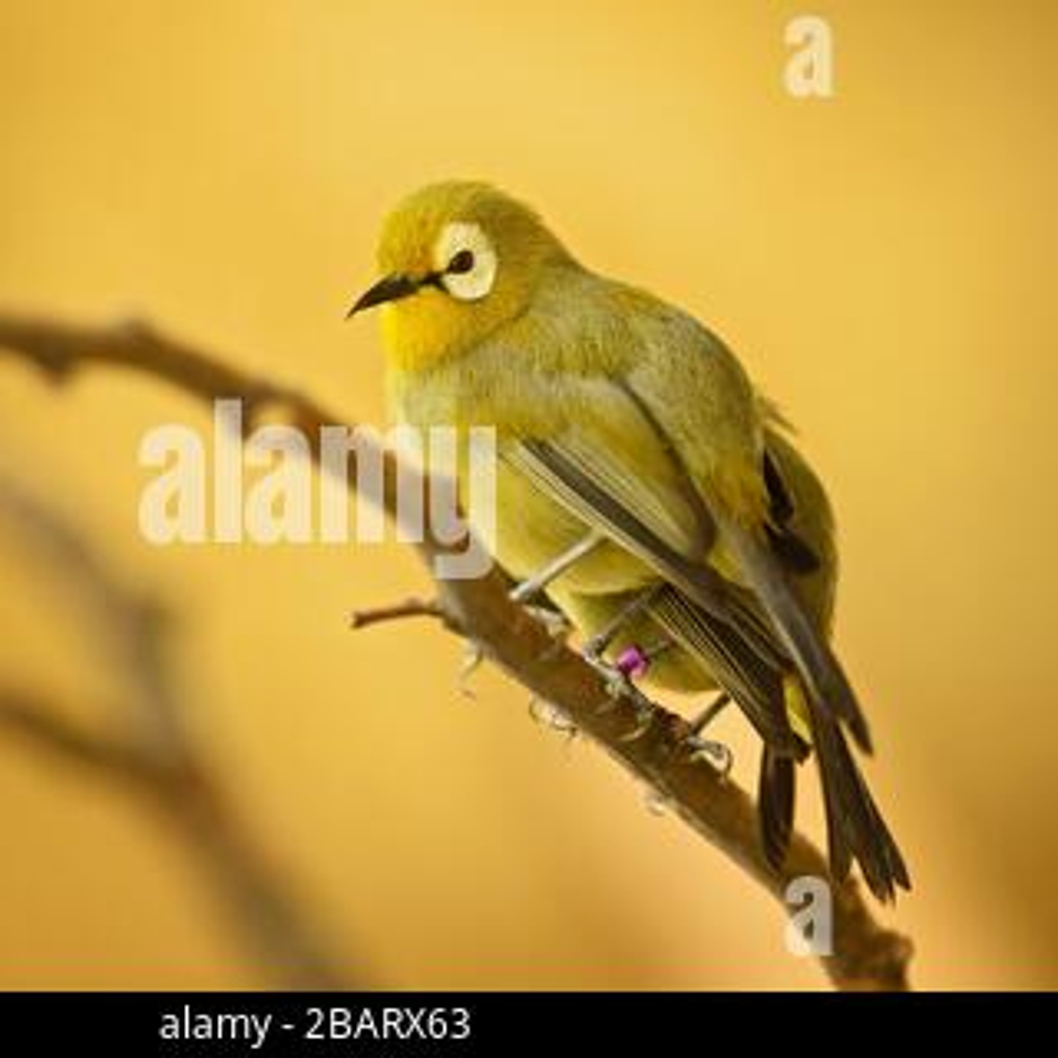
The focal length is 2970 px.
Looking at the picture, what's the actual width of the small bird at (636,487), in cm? 4.0cm.
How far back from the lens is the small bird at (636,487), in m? 0.380m.
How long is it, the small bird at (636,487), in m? 0.110m.
